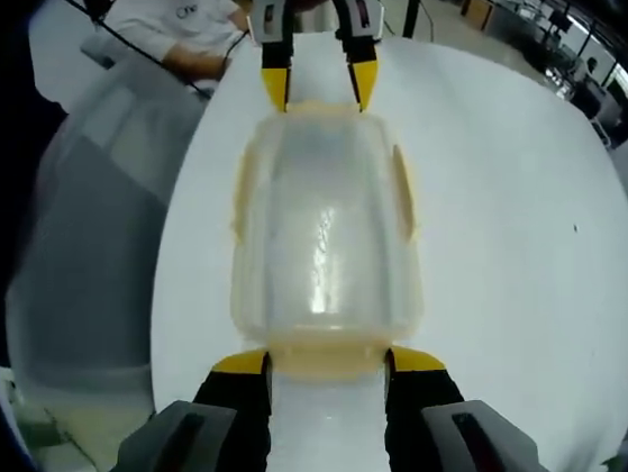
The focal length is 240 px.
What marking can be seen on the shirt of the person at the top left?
There is small dark lettering on the white shirt.
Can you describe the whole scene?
Two pairs of gripper jaws, one at the top and one at the bottom, are at opposite ends of a translucent container above a white table. A person in a white shirt is partly visible at the top left, and a large grey bin stands beside the table. The background on the right looks like an office or lab space.
Quick one: depth of the table at column 513, row 219 in cm? Leave out the unit.
21.8
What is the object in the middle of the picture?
It is a clear plastic container with yellowish edges.
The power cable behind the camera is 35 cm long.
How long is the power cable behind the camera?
The power cable is 35 cm long.
What's the distance from my viewpoint to the point at column 228, row 307 in cm? Leave out the unit.
21.0
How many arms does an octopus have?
An octopus has eight arms.
farther from camera: the point at column 381, row 426 or the point at column 174, row 279?
point at column 174, row 279
